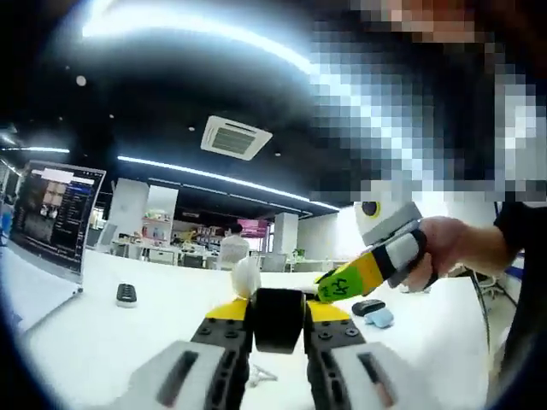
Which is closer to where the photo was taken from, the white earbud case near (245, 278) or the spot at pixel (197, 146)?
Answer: the white earbud case near (245, 278)
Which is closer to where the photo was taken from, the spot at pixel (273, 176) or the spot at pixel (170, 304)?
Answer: the spot at pixel (170, 304)
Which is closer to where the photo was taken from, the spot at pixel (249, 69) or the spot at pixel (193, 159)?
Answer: the spot at pixel (249, 69)
